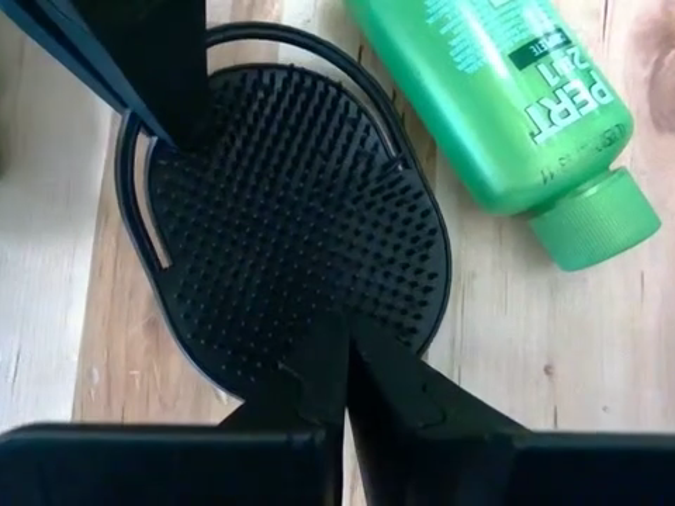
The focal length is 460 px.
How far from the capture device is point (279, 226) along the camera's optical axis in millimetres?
112

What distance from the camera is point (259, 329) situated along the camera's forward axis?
108 millimetres

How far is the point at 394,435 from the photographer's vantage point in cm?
6.8

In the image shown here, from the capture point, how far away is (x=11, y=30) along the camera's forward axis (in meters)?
0.111

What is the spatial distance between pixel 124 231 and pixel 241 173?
3.3 centimetres

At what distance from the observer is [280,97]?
0.114 m

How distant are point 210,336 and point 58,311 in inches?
1.49

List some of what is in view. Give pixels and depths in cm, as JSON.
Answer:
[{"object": "black bristled brush", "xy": [291, 241], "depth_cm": 11.2}]

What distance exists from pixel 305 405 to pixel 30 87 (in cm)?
10.8

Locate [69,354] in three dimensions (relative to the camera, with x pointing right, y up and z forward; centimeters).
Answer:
(-6.4, -2.5, 10.4)

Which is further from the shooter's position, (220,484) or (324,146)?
(324,146)

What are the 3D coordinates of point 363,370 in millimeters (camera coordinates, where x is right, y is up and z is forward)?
(4, -21, 81)

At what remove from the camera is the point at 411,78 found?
113 millimetres

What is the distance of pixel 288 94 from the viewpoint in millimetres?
114

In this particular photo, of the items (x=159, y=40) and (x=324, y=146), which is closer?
(x=159, y=40)

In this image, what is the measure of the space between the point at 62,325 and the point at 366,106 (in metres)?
0.092

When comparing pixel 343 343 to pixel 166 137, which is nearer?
pixel 343 343

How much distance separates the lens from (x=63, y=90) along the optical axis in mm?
111
